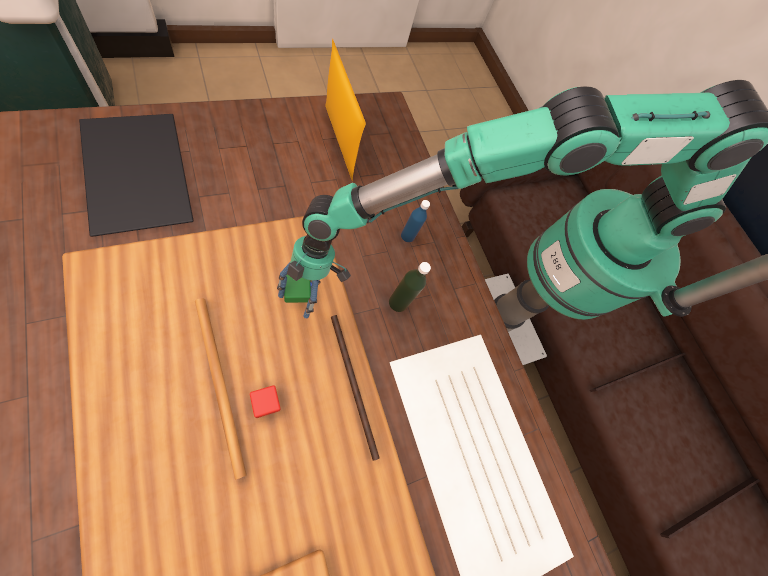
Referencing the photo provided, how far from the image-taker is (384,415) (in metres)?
1.15

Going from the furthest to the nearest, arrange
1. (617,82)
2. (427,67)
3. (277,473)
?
(427,67)
(617,82)
(277,473)

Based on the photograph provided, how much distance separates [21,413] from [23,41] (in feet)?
5.05

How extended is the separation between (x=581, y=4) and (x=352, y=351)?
2.73m

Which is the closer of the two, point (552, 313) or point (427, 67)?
point (552, 313)

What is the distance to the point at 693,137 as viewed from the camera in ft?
2.04

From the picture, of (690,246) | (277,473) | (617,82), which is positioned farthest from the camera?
(617,82)

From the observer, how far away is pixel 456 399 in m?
1.23

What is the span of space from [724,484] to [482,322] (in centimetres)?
151.4

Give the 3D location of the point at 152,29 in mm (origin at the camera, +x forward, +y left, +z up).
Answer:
(2330, 1449, 1618)

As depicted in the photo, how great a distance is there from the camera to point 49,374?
100.8 centimetres

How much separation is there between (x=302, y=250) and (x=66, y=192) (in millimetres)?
924

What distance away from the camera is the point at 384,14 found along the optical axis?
277.0 centimetres

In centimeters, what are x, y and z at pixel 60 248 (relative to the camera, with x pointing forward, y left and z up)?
(113.7, 98.8, 12.1)

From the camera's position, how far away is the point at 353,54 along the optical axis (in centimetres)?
290.9

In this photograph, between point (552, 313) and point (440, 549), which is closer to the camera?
point (440, 549)

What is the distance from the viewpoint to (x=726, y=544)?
5.365 ft

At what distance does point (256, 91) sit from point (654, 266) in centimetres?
256.3

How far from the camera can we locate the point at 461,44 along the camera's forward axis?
3.27 m

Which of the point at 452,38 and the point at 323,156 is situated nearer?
the point at 323,156

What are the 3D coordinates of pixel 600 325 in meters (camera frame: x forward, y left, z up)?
(1.932, -1.124, -0.195)

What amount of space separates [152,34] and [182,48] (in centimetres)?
21.3

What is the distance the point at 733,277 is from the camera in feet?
2.87
